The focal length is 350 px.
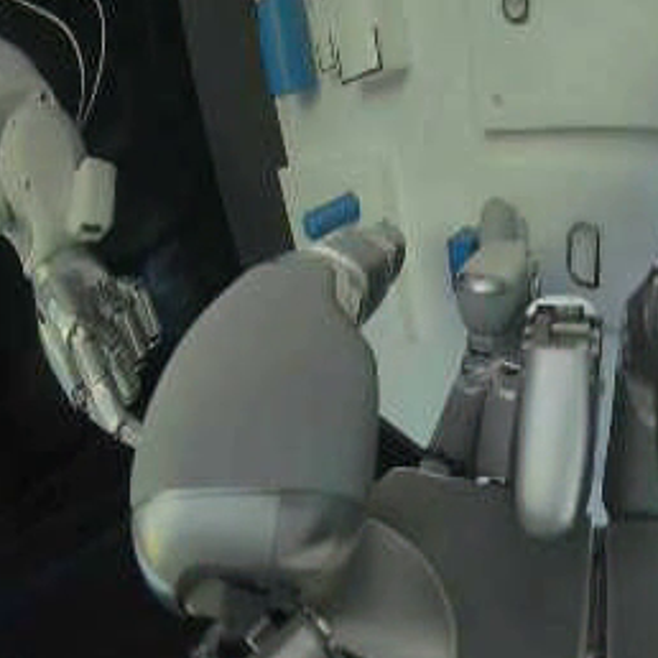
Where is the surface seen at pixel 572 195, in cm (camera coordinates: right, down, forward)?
(9.4, -4.1, 10.8)

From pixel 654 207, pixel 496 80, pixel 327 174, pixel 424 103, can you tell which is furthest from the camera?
pixel 327 174

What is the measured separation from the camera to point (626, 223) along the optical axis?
9.2cm

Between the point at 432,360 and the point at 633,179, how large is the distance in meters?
0.154

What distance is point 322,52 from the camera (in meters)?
0.203

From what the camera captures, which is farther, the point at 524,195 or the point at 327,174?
the point at 327,174

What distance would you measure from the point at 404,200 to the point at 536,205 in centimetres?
8.7

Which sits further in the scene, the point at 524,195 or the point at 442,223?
the point at 442,223

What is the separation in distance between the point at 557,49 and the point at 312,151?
0.206 metres

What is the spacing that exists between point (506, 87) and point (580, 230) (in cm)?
5.7

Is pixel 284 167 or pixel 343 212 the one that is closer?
pixel 343 212

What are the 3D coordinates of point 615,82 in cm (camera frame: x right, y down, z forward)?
(9.3, -6.5, 7.5)

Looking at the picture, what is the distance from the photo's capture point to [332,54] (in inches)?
7.44

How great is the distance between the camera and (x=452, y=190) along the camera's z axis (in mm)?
163

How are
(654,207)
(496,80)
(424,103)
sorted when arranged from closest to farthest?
(654,207) → (496,80) → (424,103)

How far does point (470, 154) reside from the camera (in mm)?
145

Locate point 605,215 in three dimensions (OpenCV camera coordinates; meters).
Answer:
(0.102, -0.032, 0.098)

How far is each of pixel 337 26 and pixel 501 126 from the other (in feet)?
0.364

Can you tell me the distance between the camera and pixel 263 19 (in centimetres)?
21.0

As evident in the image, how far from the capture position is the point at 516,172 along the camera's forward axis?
0.417 ft

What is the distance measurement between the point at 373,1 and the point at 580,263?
0.463 ft

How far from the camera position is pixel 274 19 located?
0.678 feet

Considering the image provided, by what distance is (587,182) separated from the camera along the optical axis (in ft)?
0.329
